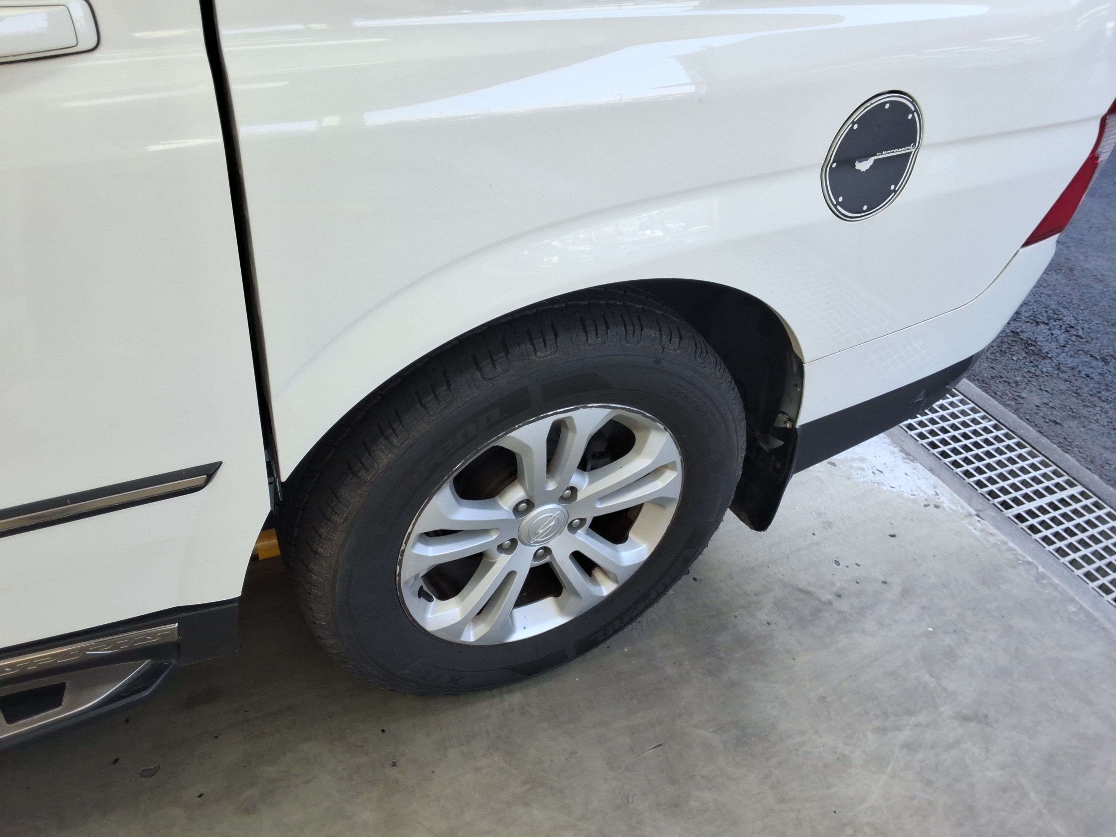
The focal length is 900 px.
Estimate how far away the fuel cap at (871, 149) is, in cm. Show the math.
Edge pixels: (903, 93), (841, 218)
Actual size: about 18.3 cm
Apparent size = sqrt((903 - 841)^2 + (218 - 93)^2) = 140 px
Depth = focal length * actual size / apparent size = 900 * 18.3 / 140 = 117.6 cm
